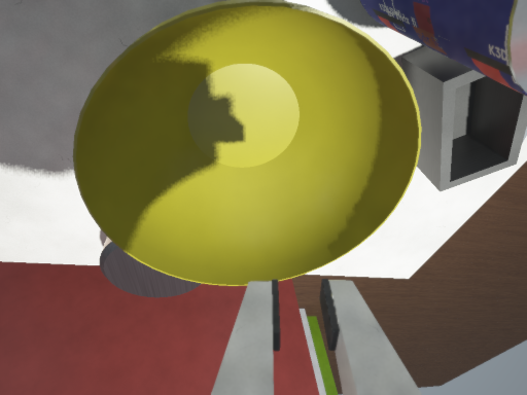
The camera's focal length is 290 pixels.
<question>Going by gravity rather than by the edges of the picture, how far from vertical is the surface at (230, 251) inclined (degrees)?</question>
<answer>17°</answer>
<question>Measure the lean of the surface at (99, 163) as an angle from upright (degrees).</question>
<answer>11°</answer>
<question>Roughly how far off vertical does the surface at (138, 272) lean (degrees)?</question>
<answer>90°</answer>
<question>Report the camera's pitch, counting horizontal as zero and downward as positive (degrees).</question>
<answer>48°</answer>
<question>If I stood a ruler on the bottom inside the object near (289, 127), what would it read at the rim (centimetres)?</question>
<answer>7.3 cm</answer>
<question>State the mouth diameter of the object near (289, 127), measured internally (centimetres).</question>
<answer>14.7 cm</answer>
